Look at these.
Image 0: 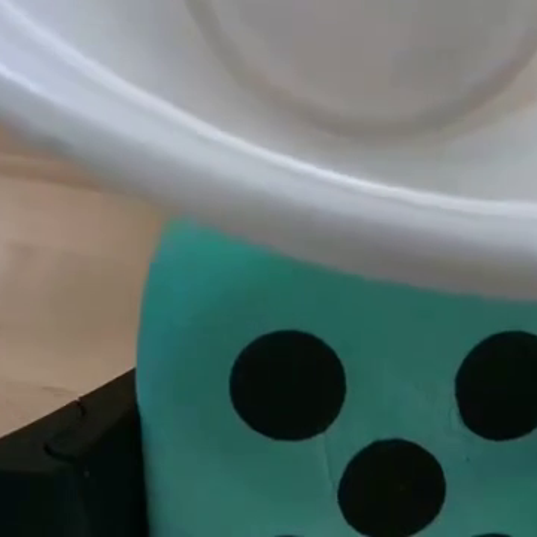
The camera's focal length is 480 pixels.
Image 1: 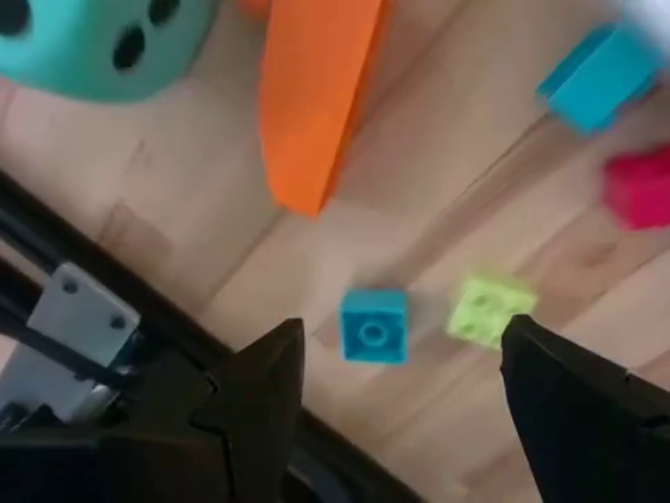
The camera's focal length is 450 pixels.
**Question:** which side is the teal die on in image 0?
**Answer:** Right

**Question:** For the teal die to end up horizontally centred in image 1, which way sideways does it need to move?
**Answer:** Right

